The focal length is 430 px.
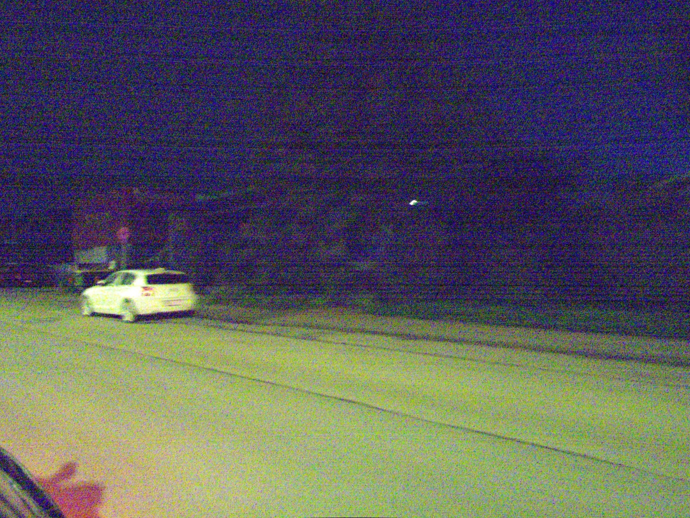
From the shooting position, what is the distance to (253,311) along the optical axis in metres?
13.9

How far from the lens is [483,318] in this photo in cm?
936

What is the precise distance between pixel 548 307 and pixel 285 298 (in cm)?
785

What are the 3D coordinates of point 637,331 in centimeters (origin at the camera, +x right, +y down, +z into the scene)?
(526, 127, 761)

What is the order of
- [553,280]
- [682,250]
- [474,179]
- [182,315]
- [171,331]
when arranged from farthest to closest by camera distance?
[182,315] > [474,179] > [171,331] > [553,280] > [682,250]

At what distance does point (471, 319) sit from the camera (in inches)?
379

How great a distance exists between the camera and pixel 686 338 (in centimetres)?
713

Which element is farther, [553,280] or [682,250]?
[553,280]

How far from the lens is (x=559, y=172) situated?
21.2 meters

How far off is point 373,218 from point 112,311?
7881 millimetres

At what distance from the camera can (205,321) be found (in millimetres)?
12418

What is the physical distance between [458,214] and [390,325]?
7.73 m

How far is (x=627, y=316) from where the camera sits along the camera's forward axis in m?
7.90

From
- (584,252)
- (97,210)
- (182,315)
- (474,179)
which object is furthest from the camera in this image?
(97,210)

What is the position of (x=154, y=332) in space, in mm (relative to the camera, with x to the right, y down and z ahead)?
(-4469, 1669, 10235)

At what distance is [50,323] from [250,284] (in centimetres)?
659

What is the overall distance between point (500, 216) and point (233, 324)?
36.6 ft

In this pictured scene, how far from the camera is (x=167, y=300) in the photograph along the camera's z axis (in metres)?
11.8

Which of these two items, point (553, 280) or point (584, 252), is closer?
point (553, 280)

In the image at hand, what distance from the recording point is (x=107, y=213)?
1334 inches

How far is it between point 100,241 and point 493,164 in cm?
3209

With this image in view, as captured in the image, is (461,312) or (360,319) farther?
(360,319)

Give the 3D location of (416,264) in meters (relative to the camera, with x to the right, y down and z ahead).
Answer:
(1.88, 0.15, 11.14)
